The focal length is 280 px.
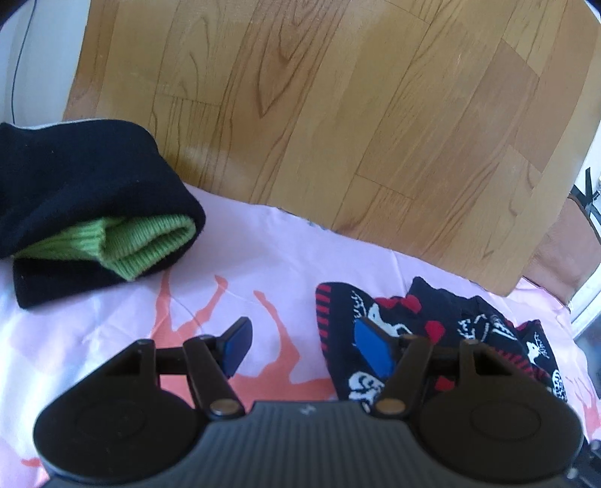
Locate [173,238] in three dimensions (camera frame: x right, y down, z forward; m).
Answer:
(-0.092, -0.014, 0.176)

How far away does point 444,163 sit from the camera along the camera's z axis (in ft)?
1.033

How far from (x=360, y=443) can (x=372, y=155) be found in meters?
0.320

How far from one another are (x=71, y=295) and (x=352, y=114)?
32.0cm

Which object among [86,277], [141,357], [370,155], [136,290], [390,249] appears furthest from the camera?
[390,249]

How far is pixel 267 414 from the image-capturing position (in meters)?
0.057

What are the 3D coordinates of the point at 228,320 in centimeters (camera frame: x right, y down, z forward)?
(-5.7, 4.4, 19.0)

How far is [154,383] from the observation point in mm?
63

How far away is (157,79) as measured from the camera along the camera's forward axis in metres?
0.247

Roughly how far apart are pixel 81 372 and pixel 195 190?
25.3 cm

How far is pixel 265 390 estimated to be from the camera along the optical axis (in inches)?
6.26

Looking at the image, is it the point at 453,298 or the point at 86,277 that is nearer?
the point at 86,277

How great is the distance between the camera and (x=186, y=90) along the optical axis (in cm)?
26.2

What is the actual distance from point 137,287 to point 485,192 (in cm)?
42.4

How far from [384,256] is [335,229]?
0.240 feet

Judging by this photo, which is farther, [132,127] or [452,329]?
[452,329]

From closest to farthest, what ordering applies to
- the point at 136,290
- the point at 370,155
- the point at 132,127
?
the point at 136,290
the point at 132,127
the point at 370,155

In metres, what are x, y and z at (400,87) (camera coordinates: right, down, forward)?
(0.105, -0.194, 0.261)

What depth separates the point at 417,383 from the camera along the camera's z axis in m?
0.067

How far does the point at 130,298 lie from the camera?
0.165m

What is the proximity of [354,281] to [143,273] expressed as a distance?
0.655 ft

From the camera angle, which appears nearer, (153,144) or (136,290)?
(136,290)

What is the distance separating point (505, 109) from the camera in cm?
25.8
